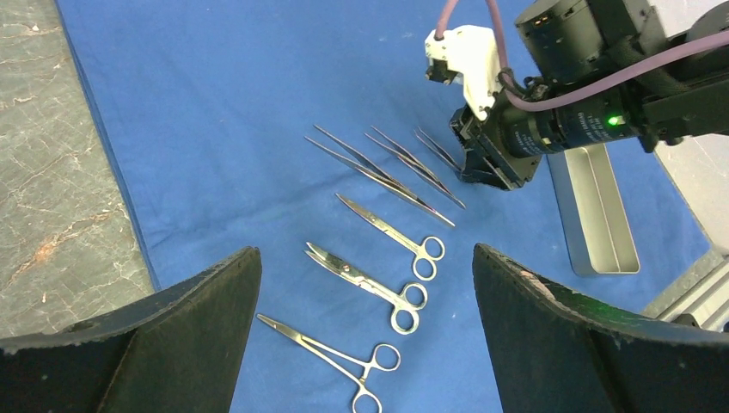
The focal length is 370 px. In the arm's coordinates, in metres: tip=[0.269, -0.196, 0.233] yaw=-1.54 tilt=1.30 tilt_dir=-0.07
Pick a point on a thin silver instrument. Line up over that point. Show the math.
Thin silver instrument: at (419, 249)
Going straight down, the gripper lands at: (290, 315)
Error right in the picture ≈ 0.132 m
Error up in the picture ≈ 0.073 m
Picture right, in the arm's axes = (cos(yaw), sin(yaw)) = (cos(-1.54), sin(-1.54)) = (0.031, -1.000)
Picture up, in the arm's axes = (-sin(yaw), cos(yaw)) = (1.000, 0.031)
Move = error right × picture right + error up × picture up = 0.132 × (0.031, -1.000) + 0.073 × (1.000, 0.031) = (0.077, -0.130) m
Goal = tip + move = (0.269, -0.196) + (0.077, -0.130) = (0.346, -0.326) m
Distance to move = √(0.077² + (-0.130)²) = 0.151 m
Lined up before the move (within 0.02 m)? 0.151 ≥ 0.02, so no
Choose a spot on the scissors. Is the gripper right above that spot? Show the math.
Scissors: at (304, 342)
Going straight down, the gripper lands at: (290, 315)
Error right in the picture ≈ 0.014 m
Error up in the picture ≈ -0.022 m
Picture right, in the arm's axes = (cos(yaw), sin(yaw)) = (cos(-1.54), sin(-1.54)) = (0.031, -1.000)
Picture up, in the arm's axes = (-sin(yaw), cos(yaw)) = (1.000, 0.031)
Move = error right × picture right + error up × picture up = 0.014 × (0.031, -1.000) + (-0.022) × (1.000, 0.031) = (-0.022, -0.015) m
Goal = tip + move = (0.269, -0.196) + (-0.022, -0.015) = (0.247, -0.211) m
Distance to move = √((-0.022)² + (-0.015)²) = 0.027 m
Lined up (within 0.02 m)? 0.027 ≥ 0.02, so no
